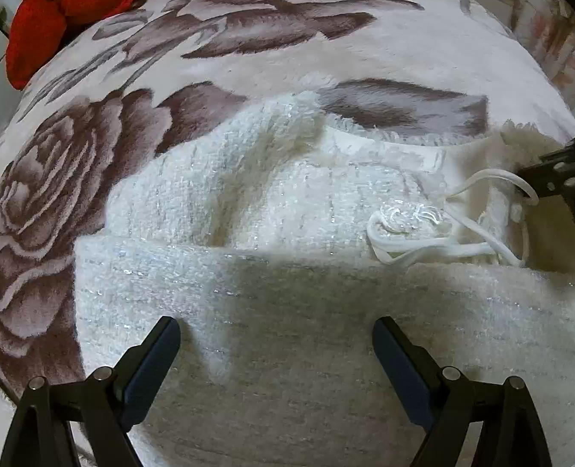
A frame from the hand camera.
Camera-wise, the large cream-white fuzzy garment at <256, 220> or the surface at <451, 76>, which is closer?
the large cream-white fuzzy garment at <256, 220>

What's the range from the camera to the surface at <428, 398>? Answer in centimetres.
6 centimetres

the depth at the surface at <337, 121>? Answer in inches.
7 inches

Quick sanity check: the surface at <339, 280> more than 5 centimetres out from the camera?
yes

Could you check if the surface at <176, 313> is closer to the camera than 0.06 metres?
no

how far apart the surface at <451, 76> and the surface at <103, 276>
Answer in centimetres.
33 centimetres

